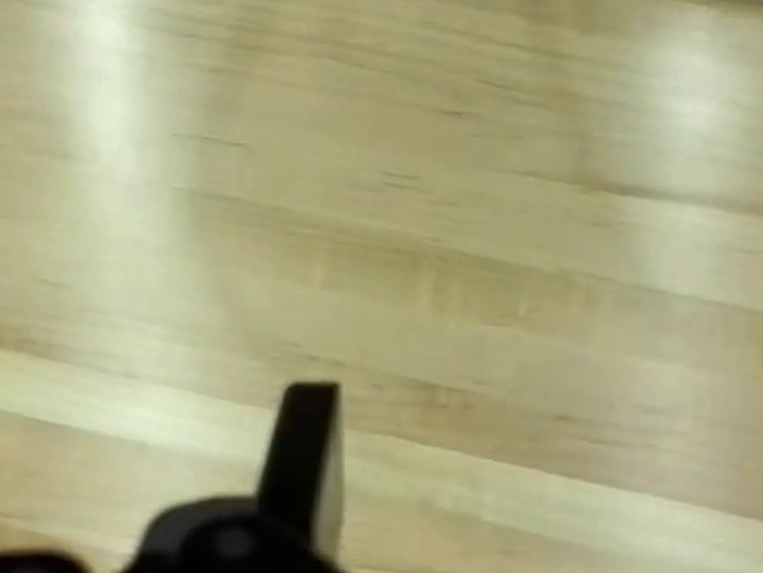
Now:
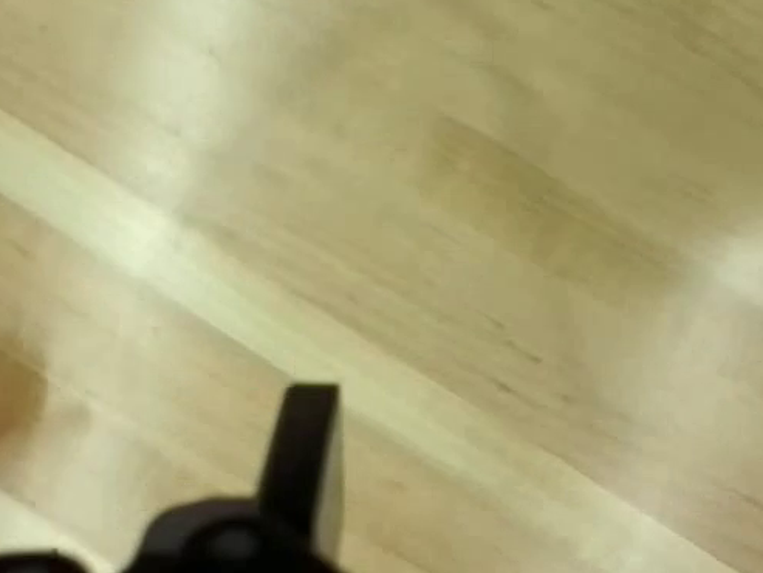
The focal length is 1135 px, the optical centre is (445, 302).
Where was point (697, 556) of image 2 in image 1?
[541, 478]
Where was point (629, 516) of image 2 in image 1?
[473, 464]
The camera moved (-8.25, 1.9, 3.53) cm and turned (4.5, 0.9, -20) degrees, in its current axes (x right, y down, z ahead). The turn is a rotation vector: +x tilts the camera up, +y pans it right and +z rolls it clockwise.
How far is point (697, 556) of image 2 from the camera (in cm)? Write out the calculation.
In image 1: (541, 478)
Lens distortion: small
Corrected for the turn = (541, 478) rotated by (-4.5, -0.9, 20) degrees = (442, 588)
Parallax in x = 442 - 697 = -255 px
Pixels from centre = 442 - 445 = -3 px
Depth = (focal length * move right - pixels from centre * move ahead) / parallax = (1135 * (-8.25) - (-3) * 3.53) / (-255) = (-9363.75 - (-10.59)) / (-255) = -9353.16 / (-255) = 36.7 cm
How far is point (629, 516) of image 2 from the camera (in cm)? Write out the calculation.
In image 1: (473, 464)
Lens distortion: small
Corrected for the turn = (473, 464) rotated by (-4.5, -0.9, 20) degrees = (382, 551)
Parallax in x = 382 - 629 = -247 px
Pixels from centre = 382 - 445 = -63 px
Depth = (focal length * move right - pixels from centre * move ahead) / parallax = (1135 * (-8.25) - (-63) * 3.53) / (-247) = (-9363.75 - (-222.39)) / (-247) = -9141.36 / (-247) = 37.0 cm
